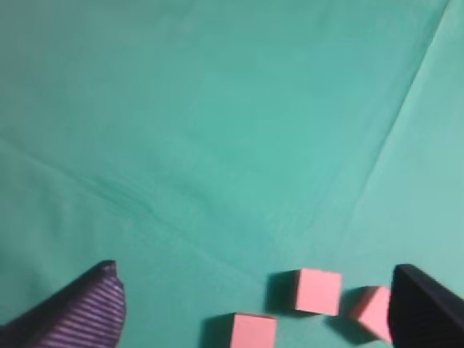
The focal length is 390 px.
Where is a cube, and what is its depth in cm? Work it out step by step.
Pixel: (253, 333)
Opposite edges: (232, 335), (274, 340)
Size in pixels = √((274 - 232)² + (340 - 335)²) = 42 px
Actual size ≈ 3.0 cm
Distance = focal length · actual size / size in pixels = 390 · 3.0 / 42 = 27.9 cm
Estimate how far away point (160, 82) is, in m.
0.356
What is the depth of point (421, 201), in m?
0.336
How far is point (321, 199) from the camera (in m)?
0.333
